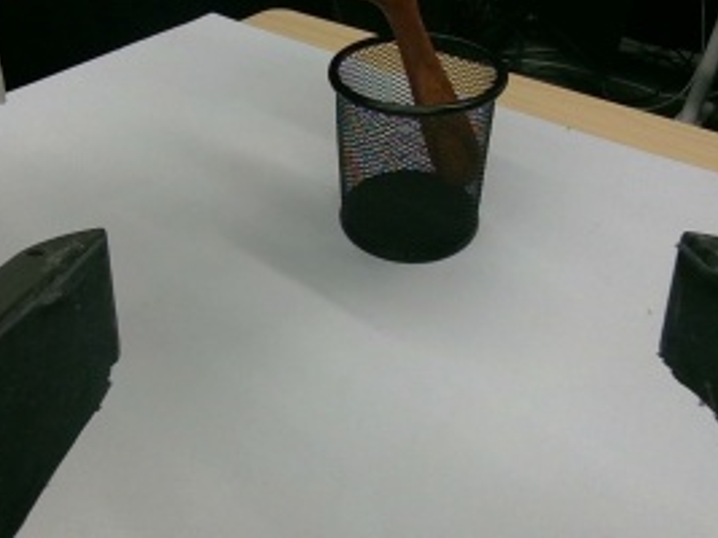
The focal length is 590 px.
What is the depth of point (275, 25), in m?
0.65
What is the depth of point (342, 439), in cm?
24.4
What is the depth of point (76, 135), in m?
0.44
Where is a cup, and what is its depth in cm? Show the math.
Position in the image: (410, 195)
Edge pixels: (340, 152), (488, 146)
Span in pixels = √((488 − 340)² + (152 − 146)²) = 148 px
True span ≈ 7.5 cm
Distance from the camera = focal length × true span / span in pixels = 590 × 7.5 / 148 = 29.9 cm
